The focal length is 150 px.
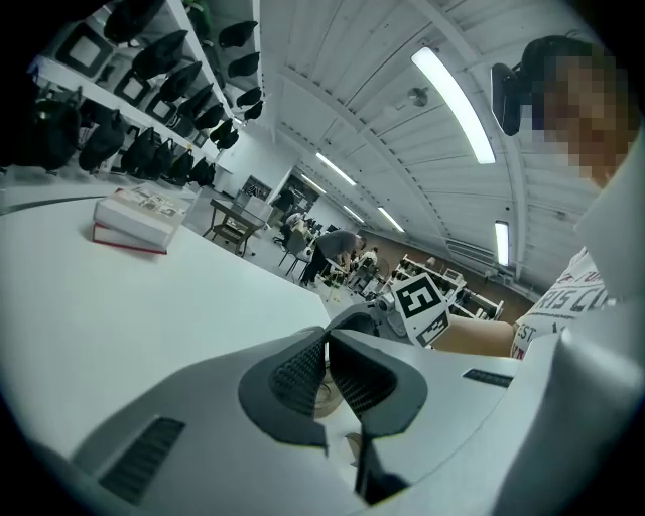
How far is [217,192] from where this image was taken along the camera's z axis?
3.948 m

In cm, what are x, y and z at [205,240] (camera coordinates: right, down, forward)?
(-38.6, -5.1, 42.4)

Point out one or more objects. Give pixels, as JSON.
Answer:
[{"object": "book", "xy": [135, 222]}]

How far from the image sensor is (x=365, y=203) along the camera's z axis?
4342mm

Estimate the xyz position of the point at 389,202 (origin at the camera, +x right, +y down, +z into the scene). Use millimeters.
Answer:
(1865, -1521, 3961)

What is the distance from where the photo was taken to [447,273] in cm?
316.2

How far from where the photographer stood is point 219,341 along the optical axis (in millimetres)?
196

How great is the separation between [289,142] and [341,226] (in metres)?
3.065

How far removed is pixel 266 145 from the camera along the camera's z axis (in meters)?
3.993

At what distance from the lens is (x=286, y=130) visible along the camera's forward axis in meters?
3.319

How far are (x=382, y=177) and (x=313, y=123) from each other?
194.8 centimetres

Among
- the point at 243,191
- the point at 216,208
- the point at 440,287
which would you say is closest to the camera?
the point at 216,208

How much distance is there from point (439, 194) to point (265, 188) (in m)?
4.596

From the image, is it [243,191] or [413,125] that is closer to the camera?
[413,125]

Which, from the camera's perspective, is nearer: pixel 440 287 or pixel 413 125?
pixel 413 125

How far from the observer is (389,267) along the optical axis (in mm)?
4411

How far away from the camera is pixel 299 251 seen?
97.45 inches

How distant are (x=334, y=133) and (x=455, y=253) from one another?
4.011m
